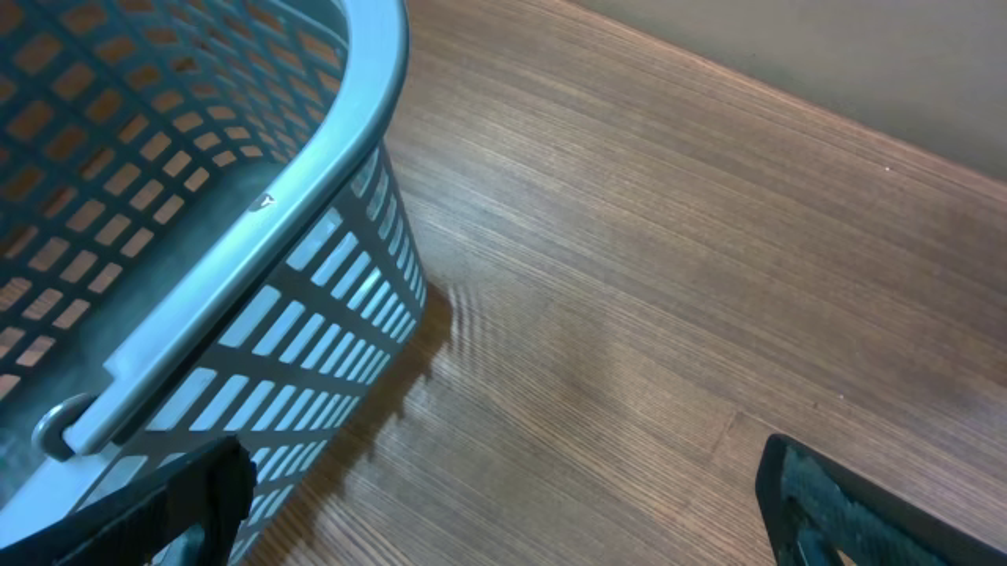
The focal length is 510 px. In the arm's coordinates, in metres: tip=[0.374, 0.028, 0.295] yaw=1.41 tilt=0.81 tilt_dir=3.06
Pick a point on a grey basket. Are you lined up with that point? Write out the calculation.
Grey basket: at (214, 291)
Going straight down, the gripper lands at: (534, 468)
Gap right in the image ≈ -0.082 m
Gap up in the image ≈ 0.044 m
Image right, in the arm's axes = (cos(yaw), sin(yaw)) = (cos(1.41), sin(1.41)) = (0.160, 0.987)
Image up, in the arm's axes = (-sin(yaw), cos(yaw)) = (-0.987, 0.160)
Move = gap right × image right + gap up × image up = -0.082 × (0.160, 0.987) + 0.044 × (-0.987, 0.160) = (-0.057, -0.074) m
New position = tip + move = (0.374, 0.028) + (-0.057, -0.074) = (0.317, -0.046) m
Distance to move = √((-0.057)² + (-0.074)²) = 0.093 m
Lined up (within 0.02 m)? 0.093 ≥ 0.02, so no
